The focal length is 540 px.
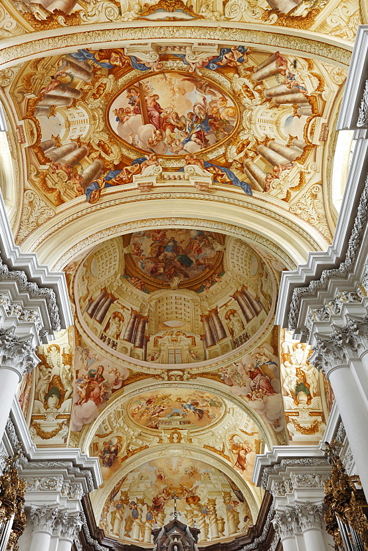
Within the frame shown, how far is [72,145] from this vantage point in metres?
13.3

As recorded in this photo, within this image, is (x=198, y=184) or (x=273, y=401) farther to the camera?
(x=273, y=401)

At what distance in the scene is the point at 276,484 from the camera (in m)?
15.6

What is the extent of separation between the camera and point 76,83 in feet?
40.9

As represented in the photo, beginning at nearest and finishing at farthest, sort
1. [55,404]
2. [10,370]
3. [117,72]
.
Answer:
[10,370] < [117,72] < [55,404]

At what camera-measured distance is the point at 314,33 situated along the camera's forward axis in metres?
10.8

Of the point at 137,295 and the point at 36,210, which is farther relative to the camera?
the point at 137,295

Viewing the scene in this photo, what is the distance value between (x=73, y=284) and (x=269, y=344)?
6501mm

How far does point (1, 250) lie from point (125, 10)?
5579 millimetres

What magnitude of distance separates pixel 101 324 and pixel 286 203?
7.61 metres

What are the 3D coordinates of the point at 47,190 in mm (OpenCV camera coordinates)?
(-3393, -2106, 13335)

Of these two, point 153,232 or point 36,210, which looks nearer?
point 36,210

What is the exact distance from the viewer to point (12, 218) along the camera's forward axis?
41.6ft

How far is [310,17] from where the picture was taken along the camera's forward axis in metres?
10.8

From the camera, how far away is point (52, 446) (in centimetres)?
1632

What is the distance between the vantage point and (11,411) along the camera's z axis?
12.9 meters

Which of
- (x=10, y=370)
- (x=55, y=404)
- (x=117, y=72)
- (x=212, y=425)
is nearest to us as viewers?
(x=10, y=370)

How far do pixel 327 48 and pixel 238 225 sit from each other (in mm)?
4708

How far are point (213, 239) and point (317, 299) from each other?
664 centimetres

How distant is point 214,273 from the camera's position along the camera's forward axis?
18.3 m

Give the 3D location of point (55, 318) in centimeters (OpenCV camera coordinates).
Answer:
(-279, 93, 1174)

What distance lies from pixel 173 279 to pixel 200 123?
633 centimetres

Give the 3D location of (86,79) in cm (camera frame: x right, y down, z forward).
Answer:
(-227, -459, 1249)
